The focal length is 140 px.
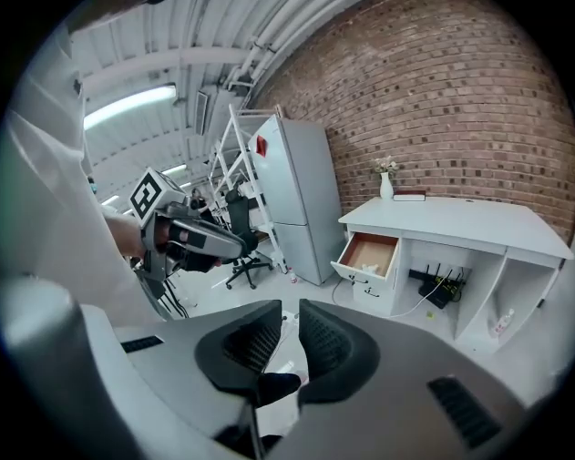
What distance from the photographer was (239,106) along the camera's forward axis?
181.6 cm

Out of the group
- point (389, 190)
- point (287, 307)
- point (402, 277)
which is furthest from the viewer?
point (287, 307)

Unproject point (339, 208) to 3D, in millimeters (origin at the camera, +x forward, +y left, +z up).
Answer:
(1406, -555, 234)

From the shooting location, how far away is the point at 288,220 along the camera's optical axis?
4.227 feet

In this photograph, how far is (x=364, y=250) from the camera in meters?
0.859

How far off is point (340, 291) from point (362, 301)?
0.259 m

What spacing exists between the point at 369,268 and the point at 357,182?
2.826 feet

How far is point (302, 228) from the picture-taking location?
1166mm

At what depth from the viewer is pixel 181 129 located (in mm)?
2118

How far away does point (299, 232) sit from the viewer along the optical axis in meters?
1.233

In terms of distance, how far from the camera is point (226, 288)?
5.868 feet

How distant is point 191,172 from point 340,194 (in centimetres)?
485.2

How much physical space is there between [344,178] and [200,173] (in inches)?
191.75

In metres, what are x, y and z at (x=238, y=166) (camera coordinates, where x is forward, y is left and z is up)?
(1.638, 0.640, 0.828)

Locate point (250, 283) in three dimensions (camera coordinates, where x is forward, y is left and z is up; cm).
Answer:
(165.3, 47.5, -68.4)

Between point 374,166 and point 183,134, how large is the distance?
3.601 metres

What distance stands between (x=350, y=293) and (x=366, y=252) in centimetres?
56.8

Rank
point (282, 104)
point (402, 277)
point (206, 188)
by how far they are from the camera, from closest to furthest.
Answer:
1. point (402, 277)
2. point (282, 104)
3. point (206, 188)

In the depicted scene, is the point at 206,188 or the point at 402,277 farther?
the point at 206,188

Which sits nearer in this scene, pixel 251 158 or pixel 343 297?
pixel 343 297

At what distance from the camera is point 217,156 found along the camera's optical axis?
2163mm

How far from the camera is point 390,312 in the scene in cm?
80.0

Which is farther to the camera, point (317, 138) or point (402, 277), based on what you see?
point (317, 138)
